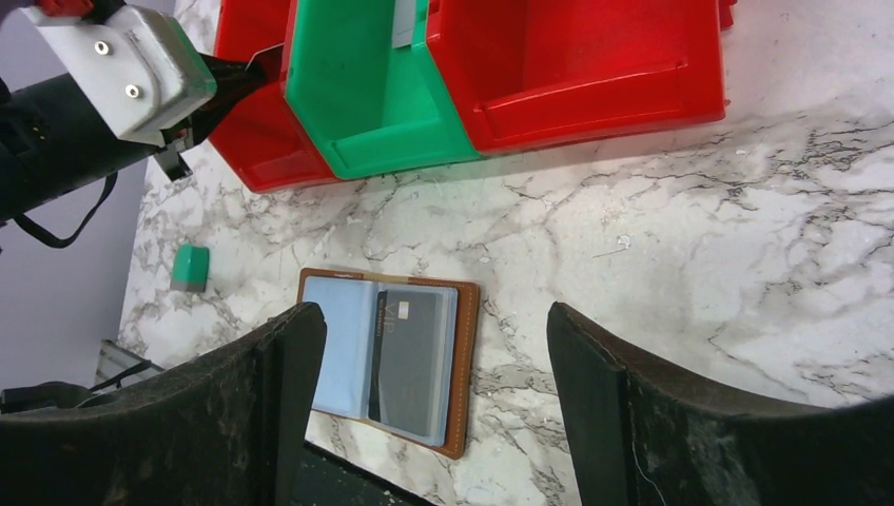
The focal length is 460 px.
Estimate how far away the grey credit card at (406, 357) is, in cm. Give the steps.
Physical span: about 8.5 cm
Endpoints: (402, 429), (411, 292)
Apparent span = sqrt((411 - 402)^2 + (429 - 292)^2) = 137 px
Distance from the camera = focal length * physical span / apparent span = 460 * 8.5 / 137 = 28.5 cm
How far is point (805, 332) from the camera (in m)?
0.178
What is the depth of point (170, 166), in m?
0.305
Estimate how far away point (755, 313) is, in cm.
18.9
